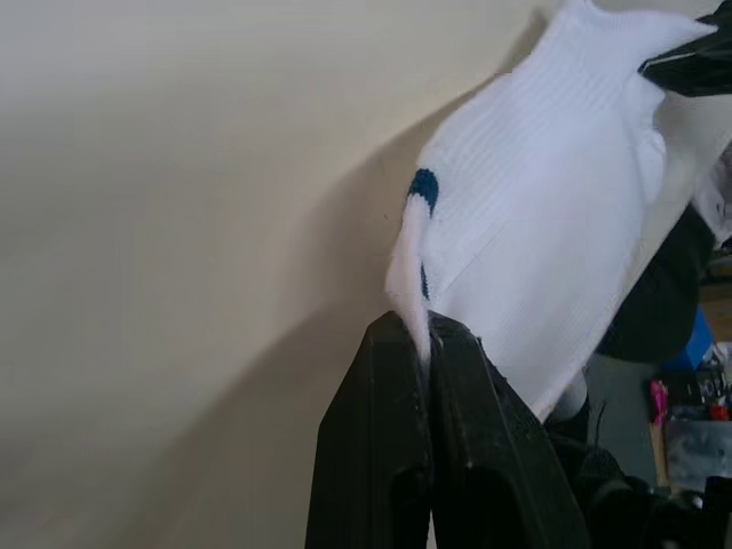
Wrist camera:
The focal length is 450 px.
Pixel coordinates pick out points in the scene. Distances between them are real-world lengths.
The segment joining the point at (424, 427) and the point at (311, 230) has a length of 53 mm.
Of the two, the point at (364, 132) and the point at (370, 358), the one nearest the camera is the point at (370, 358).
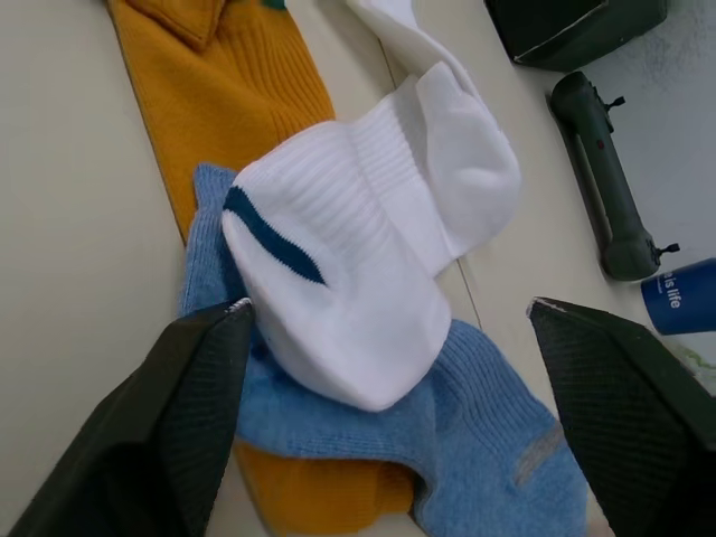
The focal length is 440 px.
The segment joining the point at (178, 405) and the overlapped white sock seen at (358, 258) has a length of 73 mm.
Of the two, the point at (457, 369) and the overlapped white sock seen at (358, 258), the one nearest the camera is the overlapped white sock seen at (358, 258).
